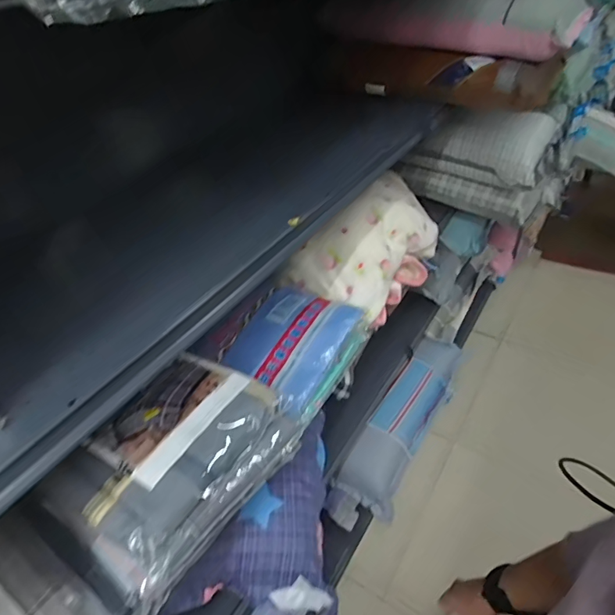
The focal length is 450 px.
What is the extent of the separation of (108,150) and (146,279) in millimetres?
313

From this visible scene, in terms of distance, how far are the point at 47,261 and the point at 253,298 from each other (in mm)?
570

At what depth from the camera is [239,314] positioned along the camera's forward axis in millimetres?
881

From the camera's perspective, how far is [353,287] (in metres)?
0.940

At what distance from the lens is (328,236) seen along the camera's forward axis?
0.972m

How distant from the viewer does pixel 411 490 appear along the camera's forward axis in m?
1.806

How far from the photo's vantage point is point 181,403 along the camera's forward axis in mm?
661

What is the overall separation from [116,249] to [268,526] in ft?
2.456

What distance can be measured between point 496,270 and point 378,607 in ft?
4.485

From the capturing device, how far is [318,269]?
3.143ft

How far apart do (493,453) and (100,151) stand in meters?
1.594

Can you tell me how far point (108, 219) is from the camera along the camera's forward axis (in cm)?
112.3

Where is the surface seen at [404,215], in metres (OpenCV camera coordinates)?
(0.224, -0.214, 1.053)

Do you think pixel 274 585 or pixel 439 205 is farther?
pixel 439 205

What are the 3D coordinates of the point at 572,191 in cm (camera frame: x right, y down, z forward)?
(109.0, -47.6, 186.4)

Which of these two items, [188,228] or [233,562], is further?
[188,228]

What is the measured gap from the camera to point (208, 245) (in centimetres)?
109.9

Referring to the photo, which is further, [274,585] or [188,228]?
[188,228]

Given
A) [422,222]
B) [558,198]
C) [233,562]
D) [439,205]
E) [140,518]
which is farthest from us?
[558,198]

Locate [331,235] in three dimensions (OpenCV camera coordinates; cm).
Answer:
(5.0, -15.5, 97.2)

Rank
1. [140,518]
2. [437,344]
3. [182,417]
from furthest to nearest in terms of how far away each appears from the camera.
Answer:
[437,344]
[182,417]
[140,518]

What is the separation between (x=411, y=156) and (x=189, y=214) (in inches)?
24.75

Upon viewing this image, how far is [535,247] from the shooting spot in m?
1.991
